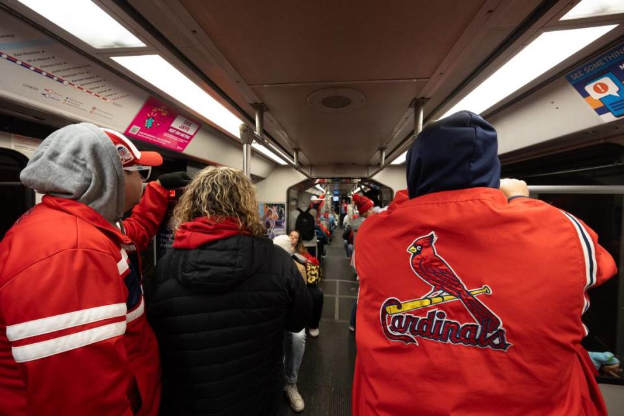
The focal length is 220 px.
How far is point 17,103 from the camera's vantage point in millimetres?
1372

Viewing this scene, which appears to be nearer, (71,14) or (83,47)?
(71,14)

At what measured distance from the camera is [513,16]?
103cm

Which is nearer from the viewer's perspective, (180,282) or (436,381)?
(436,381)

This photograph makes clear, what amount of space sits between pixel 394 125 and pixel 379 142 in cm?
80

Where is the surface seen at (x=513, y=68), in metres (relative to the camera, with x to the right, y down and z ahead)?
(1.38, -0.96, 1.48)

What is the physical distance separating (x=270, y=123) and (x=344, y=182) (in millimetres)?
4445

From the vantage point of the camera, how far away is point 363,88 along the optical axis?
172 centimetres

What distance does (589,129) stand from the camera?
1.78 meters

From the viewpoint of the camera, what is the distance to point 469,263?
725 millimetres

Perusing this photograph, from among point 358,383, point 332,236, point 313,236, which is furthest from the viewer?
point 332,236

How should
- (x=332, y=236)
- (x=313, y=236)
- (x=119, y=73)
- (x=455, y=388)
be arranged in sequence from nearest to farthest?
(x=455, y=388), (x=119, y=73), (x=313, y=236), (x=332, y=236)

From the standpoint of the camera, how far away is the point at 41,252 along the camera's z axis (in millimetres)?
681

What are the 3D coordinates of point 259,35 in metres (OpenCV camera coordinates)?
(-0.28, -0.93, 1.16)

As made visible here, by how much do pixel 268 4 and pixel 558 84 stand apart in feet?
7.40

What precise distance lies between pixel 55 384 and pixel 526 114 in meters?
3.53

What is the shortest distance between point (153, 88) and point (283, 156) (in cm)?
211

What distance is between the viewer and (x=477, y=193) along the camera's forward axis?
750mm

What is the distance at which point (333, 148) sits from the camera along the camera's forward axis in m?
3.85

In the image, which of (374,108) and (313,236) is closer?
(374,108)

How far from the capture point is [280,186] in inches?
237

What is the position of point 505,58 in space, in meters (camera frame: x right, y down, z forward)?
(1.16, -0.90, 1.30)

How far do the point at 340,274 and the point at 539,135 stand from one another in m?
5.27
